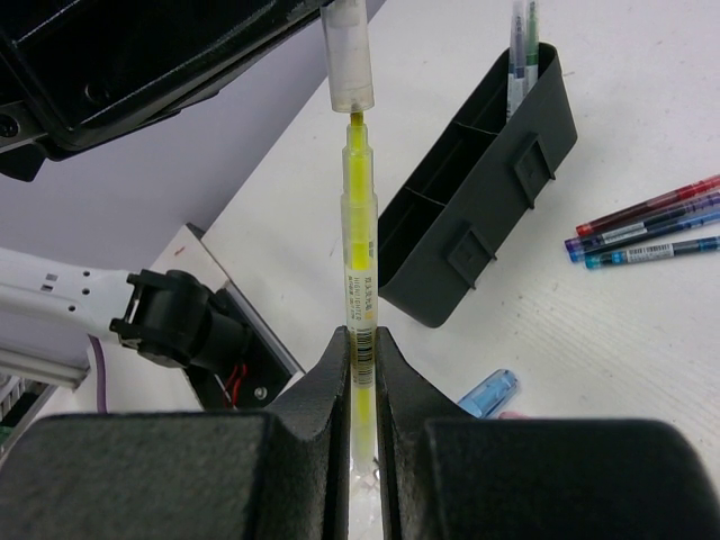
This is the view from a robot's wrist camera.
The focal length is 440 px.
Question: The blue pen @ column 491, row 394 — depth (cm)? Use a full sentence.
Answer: The photo places the blue pen @ column 491, row 394 at a depth of 34.4 cm.

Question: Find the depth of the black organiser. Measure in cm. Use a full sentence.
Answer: From the viewpoint of this photo, the black organiser is 34.1 cm away.

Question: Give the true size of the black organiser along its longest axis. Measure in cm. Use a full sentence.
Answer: Physically, the black organiser is about 22.6 cm in length.

